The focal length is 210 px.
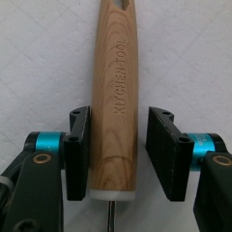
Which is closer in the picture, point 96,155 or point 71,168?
point 71,168

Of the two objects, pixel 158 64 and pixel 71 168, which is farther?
pixel 158 64

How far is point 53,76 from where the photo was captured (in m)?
0.116

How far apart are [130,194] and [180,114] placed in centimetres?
5.3

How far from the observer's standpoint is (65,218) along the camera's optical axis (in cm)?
10.0

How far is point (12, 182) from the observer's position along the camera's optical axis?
0.210 feet

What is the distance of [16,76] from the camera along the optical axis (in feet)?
0.375

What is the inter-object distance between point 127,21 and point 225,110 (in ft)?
0.237

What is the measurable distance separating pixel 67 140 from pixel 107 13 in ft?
0.251

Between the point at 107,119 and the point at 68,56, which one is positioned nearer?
the point at 107,119

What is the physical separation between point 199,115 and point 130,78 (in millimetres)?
45

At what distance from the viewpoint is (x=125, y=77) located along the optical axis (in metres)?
0.100

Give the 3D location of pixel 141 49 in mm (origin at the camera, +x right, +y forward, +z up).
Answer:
(15, 124, 39)

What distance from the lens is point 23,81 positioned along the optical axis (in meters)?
0.114

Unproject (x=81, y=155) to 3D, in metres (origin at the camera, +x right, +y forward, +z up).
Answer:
(-0.012, 0.069, -0.013)

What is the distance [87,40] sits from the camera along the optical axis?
0.123 metres

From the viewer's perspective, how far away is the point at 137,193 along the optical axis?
10.6 centimetres
